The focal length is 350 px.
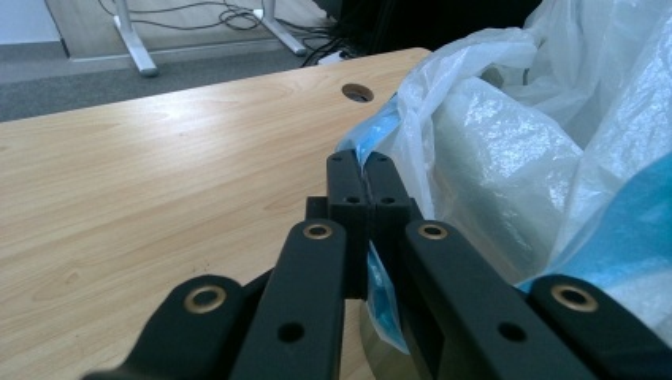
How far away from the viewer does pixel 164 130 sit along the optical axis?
37.2cm

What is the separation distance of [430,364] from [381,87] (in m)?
0.507

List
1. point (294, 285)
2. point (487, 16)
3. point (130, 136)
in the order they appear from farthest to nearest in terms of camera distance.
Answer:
point (487, 16), point (130, 136), point (294, 285)

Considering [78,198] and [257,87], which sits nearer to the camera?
[78,198]

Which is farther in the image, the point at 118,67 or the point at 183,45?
the point at 183,45

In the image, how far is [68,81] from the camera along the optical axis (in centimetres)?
132.8

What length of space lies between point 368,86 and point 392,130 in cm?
42.6

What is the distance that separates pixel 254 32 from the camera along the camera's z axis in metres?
1.915

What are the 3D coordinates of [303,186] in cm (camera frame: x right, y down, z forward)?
(-3.4, -0.4, 36.1)

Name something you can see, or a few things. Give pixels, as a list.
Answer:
- bag (507, 135)

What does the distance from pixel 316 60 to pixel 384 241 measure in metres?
1.880

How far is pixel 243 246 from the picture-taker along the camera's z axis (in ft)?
0.978

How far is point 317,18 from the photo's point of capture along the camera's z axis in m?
2.208

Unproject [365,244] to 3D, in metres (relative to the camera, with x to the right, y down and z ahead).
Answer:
(0.007, 0.014, 0.087)

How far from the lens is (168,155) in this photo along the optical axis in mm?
349

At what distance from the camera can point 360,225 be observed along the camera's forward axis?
0.281ft

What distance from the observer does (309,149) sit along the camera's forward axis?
15.80 inches

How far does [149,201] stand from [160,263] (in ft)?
0.218
